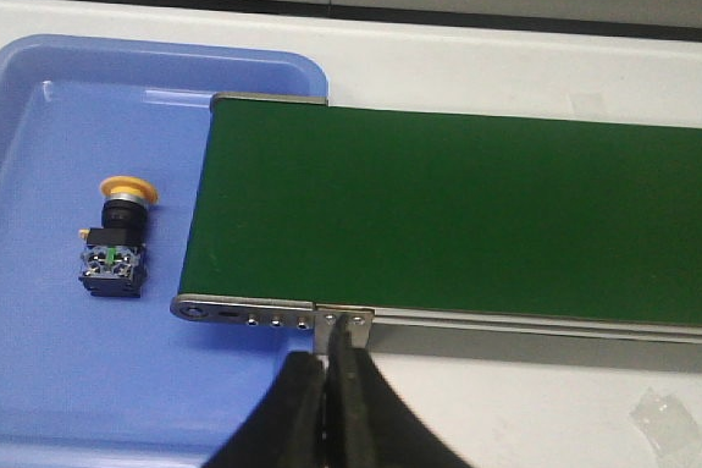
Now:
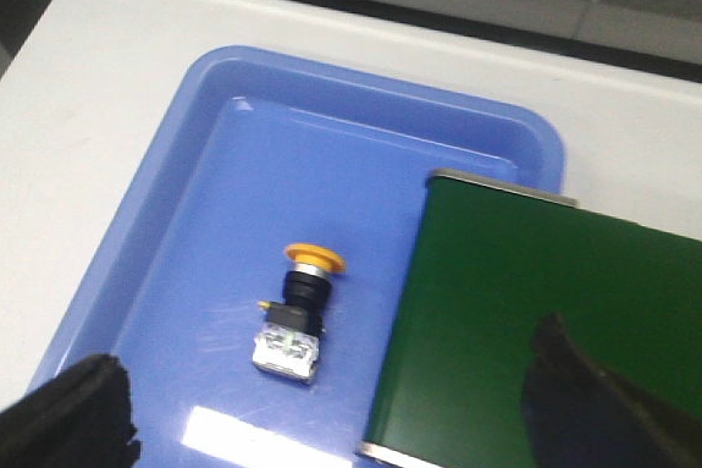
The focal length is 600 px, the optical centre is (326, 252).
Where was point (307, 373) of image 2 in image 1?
[130, 277]
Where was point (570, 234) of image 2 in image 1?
[325, 123]
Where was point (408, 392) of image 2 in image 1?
[208, 254]
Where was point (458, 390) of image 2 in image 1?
[249, 245]
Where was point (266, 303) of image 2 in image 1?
[86, 230]
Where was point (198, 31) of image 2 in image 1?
[0, 35]
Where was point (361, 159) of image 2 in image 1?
[165, 116]
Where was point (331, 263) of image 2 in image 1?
[143, 190]
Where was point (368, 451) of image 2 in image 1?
[181, 300]
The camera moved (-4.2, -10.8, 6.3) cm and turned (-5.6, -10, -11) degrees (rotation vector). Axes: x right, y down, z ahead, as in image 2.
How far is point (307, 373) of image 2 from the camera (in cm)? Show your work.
In image 1: (130, 277)
Lens distortion: small
With the camera's turn undone = (130, 277) rotated by (5.6, 10, 11) degrees = (244, 192)
Parallax in y = 192 - 373 = -181 px
Pixels from centre = 192 - 252 = -60 px
Depth = (focal length * move down - pixels from centre * move ahead) / parallax = (600 * (-10.8) - (-60) * 6.3) / (-181) = (-6480 - (-378)) / (-181) = -6102 / (-181) = 33.7 cm
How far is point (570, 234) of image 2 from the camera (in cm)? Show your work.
In image 1: (325, 123)
Lens distortion: small
With the camera's turn undone = (325, 123) rotated by (5.6, 10, 11) degrees = (463, 70)
Parallax in y = 70 - 234 = -164 px
Pixels from centre = 70 - 252 = -182 px
Depth = (focal length * move down - pixels from centre * move ahead) / parallax = (600 * (-10.8) - (-182) * 6.3) / (-164) = (-6480 - (-1146.6)) / (-164) = -5333.4 / (-164) = 32.5 cm
